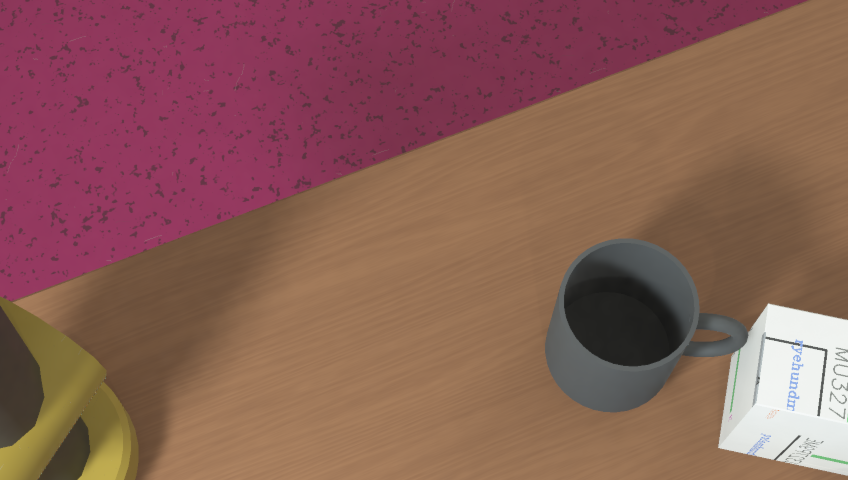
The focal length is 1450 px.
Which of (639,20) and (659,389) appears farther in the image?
(639,20)

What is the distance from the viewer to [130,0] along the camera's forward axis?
77.43 inches

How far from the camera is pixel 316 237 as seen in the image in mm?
963

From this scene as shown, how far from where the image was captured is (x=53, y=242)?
183.5cm

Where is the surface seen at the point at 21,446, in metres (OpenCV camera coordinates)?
(-0.208, 0.107, 0.748)

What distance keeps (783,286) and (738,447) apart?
0.390ft

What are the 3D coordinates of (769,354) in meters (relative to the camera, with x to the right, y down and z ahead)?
(0.197, 0.065, 0.826)

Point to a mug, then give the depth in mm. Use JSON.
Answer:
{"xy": [628, 325], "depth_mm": 938}

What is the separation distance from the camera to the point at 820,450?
0.87m

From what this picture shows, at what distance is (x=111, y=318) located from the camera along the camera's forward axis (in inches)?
37.04

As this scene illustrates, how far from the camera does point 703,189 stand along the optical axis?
97.9 cm

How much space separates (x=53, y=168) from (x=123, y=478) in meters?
1.07

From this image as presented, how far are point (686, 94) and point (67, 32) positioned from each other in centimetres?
116.5

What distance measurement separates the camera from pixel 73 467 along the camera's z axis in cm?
84.7

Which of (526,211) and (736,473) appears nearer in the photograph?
(736,473)

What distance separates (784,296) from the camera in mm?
951

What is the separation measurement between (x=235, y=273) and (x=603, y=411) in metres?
0.26

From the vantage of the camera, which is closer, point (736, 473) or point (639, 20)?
point (736, 473)
